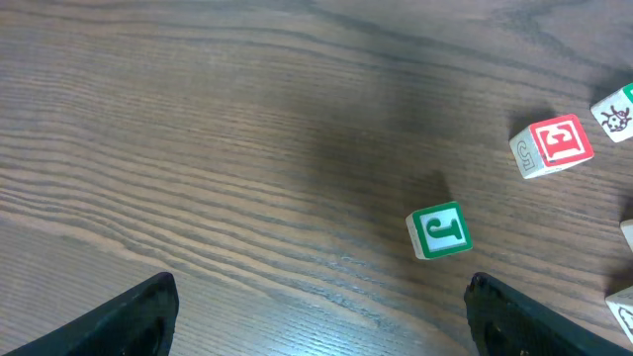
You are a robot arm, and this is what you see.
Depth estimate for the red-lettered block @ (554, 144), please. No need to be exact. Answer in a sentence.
Looking through the camera, the red-lettered block @ (554, 144) is about 8 inches away.
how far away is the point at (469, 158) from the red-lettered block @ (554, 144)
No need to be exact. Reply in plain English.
Straight-line distance, the red-lettered block @ (554, 144) to the point at (469, 158): 2 inches.
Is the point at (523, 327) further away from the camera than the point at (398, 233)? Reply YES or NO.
NO
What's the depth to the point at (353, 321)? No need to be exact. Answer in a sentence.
In this image, the depth of the point at (353, 321) is roughly 9 inches.
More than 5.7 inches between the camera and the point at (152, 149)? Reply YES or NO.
YES
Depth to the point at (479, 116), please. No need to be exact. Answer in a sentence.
Relative to the camera, the point at (479, 116) sits at a depth of 9 inches.
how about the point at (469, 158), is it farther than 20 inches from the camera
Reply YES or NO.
NO
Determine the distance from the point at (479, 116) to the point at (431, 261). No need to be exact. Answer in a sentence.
The point at (479, 116) and the point at (431, 261) sit about 4 inches from each other.
